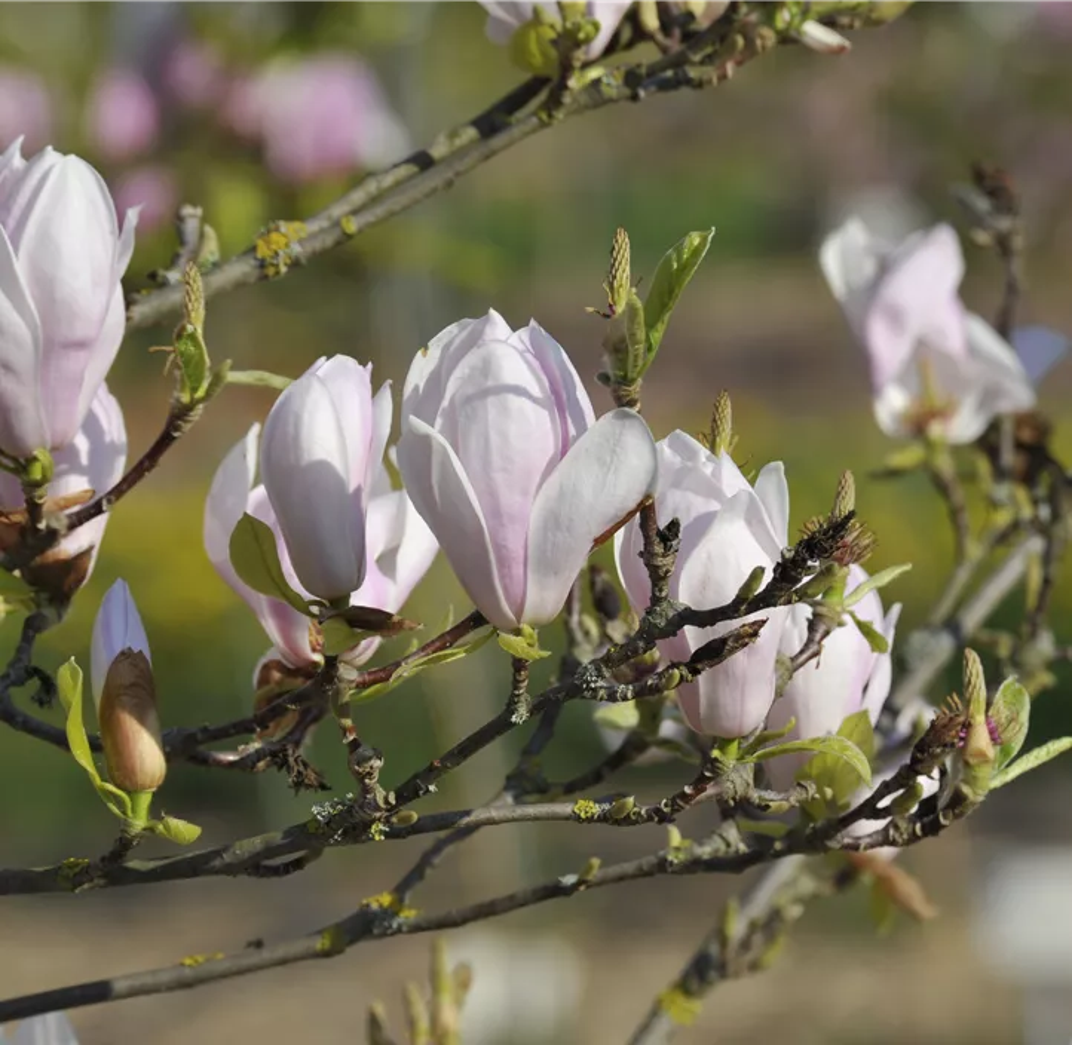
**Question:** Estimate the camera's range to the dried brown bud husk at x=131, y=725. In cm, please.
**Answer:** 63.8 cm.

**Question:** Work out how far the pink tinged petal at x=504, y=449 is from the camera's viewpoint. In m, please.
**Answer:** Close to 0.597 m.

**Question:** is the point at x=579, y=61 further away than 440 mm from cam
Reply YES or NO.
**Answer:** YES

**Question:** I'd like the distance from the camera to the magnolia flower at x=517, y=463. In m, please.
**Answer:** Roughly 0.599 m from the viewpoint.

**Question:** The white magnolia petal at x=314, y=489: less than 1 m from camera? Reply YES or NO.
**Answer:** YES

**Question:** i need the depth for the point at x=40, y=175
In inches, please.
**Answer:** Its depth is about 24.9 in.

